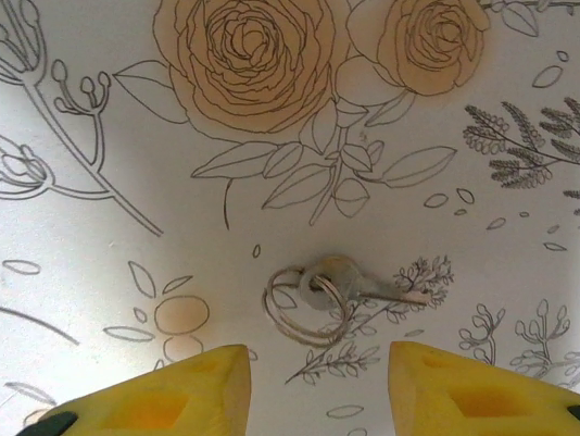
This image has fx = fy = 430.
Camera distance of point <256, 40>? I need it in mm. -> 87 millimeters.
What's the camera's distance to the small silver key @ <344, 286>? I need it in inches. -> 4 inches.
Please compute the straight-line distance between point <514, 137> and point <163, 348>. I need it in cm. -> 10 centimeters.
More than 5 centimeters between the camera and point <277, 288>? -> Yes.
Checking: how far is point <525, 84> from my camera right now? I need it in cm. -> 10 centimeters.
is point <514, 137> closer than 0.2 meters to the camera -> Yes.
